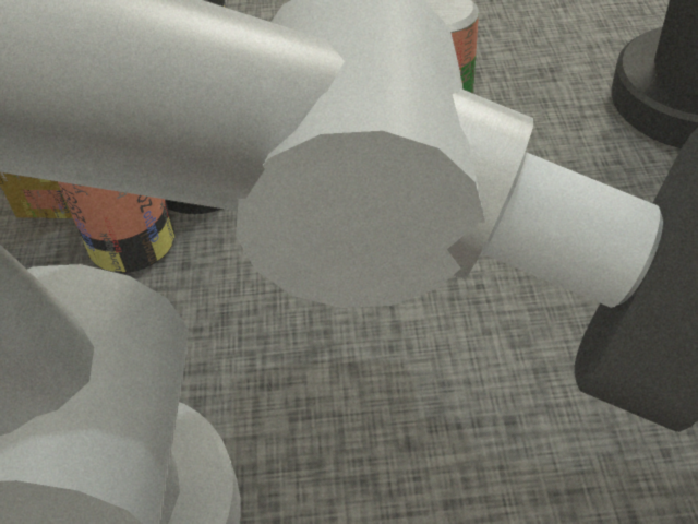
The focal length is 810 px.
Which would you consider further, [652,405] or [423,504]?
[423,504]

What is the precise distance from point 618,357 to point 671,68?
1.255ft

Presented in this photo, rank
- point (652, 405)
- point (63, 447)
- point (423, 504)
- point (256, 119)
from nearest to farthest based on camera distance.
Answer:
1. point (256, 119)
2. point (63, 447)
3. point (652, 405)
4. point (423, 504)

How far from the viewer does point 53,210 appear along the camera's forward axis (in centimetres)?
64.4

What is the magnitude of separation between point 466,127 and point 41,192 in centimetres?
40.6

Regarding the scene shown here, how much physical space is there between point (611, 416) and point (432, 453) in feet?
0.371

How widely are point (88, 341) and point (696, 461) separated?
1.143 feet

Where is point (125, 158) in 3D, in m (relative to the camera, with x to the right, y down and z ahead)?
(-0.080, -0.037, 0.293)

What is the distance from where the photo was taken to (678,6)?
0.626 metres

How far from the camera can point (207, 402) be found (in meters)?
0.524

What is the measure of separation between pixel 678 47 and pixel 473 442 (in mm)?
364

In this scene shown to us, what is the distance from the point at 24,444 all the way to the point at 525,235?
22.5cm

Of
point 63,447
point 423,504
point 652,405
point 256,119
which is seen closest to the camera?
point 256,119

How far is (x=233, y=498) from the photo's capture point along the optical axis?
449 millimetres

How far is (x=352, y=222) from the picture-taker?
34.0 centimetres

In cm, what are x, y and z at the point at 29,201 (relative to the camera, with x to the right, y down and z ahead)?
(-25.0, -4.7, 63.8)

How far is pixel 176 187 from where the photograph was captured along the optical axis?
31.3cm

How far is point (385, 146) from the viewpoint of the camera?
0.310 meters

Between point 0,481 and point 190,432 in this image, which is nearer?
point 0,481

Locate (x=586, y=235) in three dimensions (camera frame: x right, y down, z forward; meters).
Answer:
(0.102, -0.011, 0.350)

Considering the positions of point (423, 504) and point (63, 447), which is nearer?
point (63, 447)

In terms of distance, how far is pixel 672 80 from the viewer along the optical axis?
66.0 cm

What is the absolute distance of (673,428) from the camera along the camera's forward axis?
0.374m
